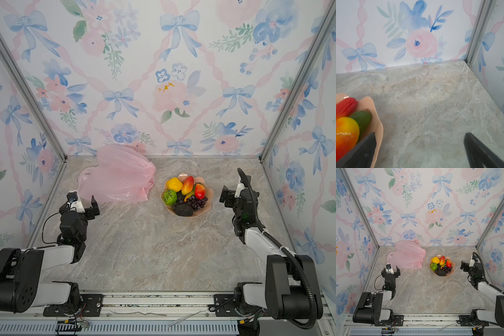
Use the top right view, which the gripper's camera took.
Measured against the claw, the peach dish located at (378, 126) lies left.
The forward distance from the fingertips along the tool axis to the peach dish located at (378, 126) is 7.8 cm.
